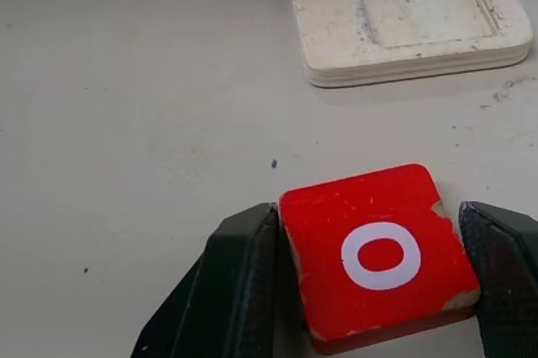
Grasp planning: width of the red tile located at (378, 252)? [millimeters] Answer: 31 millimeters
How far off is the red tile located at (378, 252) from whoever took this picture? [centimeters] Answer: 9.5 centimeters
